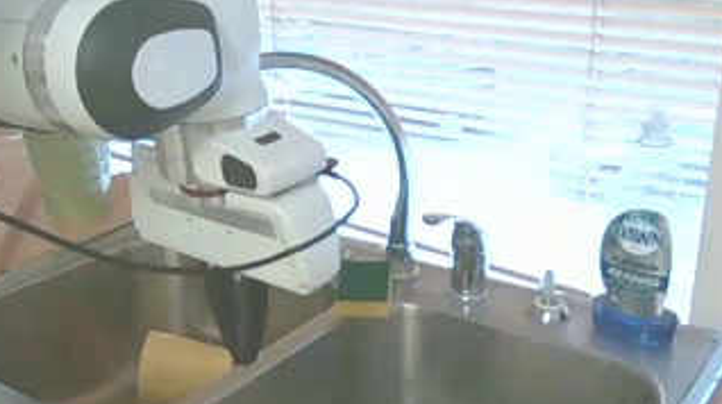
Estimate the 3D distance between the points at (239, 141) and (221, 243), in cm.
9.3
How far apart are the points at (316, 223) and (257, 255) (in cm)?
5.7
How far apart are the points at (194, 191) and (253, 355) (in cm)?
15.3
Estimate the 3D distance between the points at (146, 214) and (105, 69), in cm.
23.2
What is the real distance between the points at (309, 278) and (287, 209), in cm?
5.3
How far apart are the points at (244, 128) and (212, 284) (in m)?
0.15
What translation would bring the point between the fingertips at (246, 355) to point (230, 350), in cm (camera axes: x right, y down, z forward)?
-1.2, -0.4, -0.7
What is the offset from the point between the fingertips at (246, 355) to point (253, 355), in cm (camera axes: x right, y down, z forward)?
0.8, -0.1, -1.7
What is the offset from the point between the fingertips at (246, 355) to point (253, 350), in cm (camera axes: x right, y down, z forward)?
0.8, -0.5, -1.9
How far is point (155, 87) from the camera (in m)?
0.54
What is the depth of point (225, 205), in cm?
66.5
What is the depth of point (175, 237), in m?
0.72
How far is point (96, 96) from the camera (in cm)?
51.9
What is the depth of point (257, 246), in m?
0.66
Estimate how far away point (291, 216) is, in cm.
61.6
